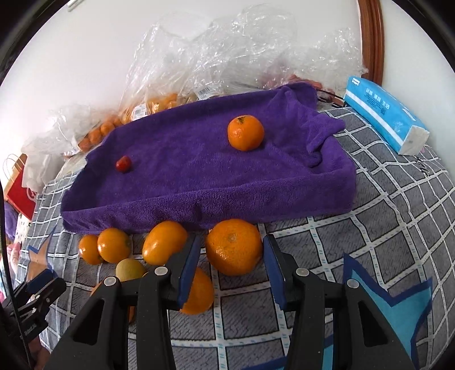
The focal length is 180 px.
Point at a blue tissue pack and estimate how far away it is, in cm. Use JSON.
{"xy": [368, 104], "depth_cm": 18.5}
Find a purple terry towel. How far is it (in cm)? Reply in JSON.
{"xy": [187, 176], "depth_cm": 18.9}
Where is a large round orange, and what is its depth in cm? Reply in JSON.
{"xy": [233, 243], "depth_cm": 10.3}
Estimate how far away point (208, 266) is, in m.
0.126
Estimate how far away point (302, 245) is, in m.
0.123
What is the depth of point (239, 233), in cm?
10.7
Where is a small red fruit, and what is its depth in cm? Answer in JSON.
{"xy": [124, 163], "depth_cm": 20.9}
